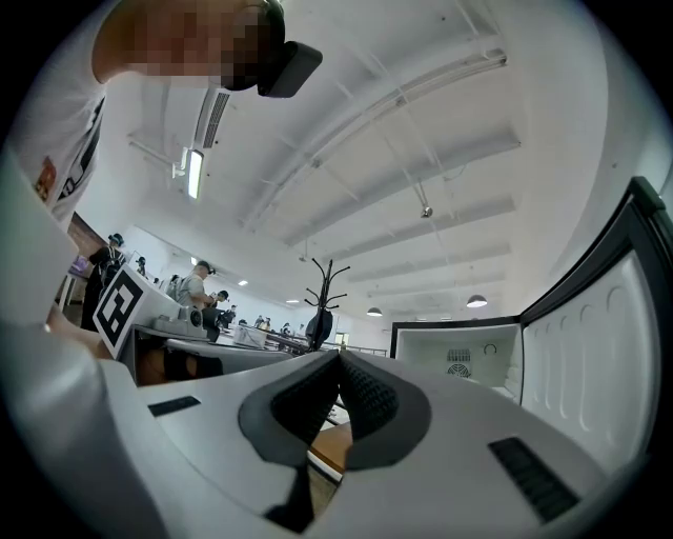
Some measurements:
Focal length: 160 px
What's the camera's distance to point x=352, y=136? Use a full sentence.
From the look of it, point x=352, y=136 is 2.35m from the camera.

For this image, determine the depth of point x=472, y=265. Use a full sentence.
The camera is separated from point x=472, y=265 by 4.44m.

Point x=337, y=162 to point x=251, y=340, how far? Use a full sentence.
In the real scene, point x=337, y=162 and point x=251, y=340 are separated by 4.10m, point to point.

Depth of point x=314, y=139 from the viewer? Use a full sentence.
Point x=314, y=139 sits 2.47m from the camera.

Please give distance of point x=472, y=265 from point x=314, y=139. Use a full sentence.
Point x=472, y=265 and point x=314, y=139 are 5.87m apart.

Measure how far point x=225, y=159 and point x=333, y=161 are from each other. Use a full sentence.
The distance from point x=225, y=159 to point x=333, y=161 is 2.60m.

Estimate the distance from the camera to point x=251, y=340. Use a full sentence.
The depth of point x=251, y=340 is 2.86m.

